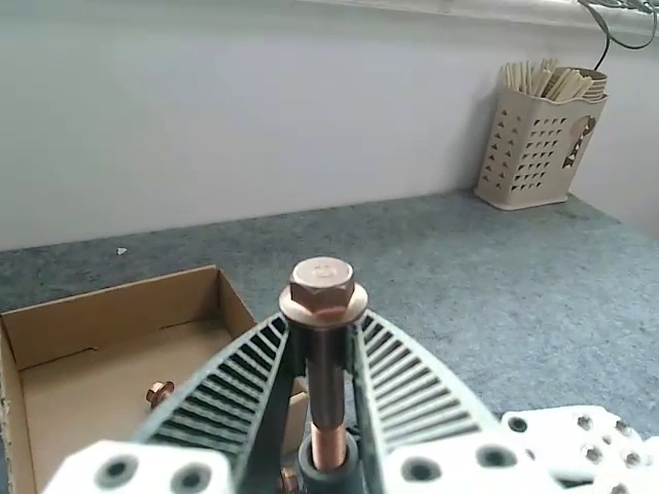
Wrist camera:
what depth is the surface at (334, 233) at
55.0 centimeters
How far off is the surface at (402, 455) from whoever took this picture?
7.6 centimeters
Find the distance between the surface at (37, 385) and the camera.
32.2 centimeters
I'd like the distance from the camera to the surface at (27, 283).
41.1 centimeters
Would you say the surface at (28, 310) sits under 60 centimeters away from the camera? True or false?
true
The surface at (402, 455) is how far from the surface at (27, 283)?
43.5 centimeters
